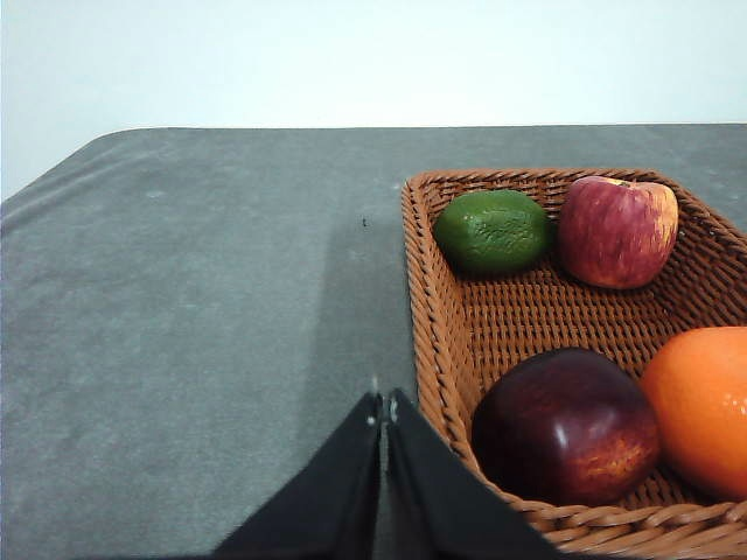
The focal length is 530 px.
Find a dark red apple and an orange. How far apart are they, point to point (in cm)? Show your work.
Dark red apple: at (566, 426), depth ≈ 18.8 cm
Orange: at (700, 403), depth ≈ 20.3 cm
Difference across the image ≈ 5.6 cm
Depth difference = 20.3 - 18.8 = 1.5 cm
Total distance = sqrt(difference across the image^2 + depth difference^2) = sqrt(5.6^2 + 1.5^2) = 5.8 cm
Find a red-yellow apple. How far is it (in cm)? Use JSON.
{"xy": [618, 229], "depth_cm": 31.9}
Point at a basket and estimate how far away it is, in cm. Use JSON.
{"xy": [438, 303], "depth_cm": 25.7}
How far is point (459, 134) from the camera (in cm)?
70.0
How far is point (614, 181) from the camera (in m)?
0.335
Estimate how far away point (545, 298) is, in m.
0.351
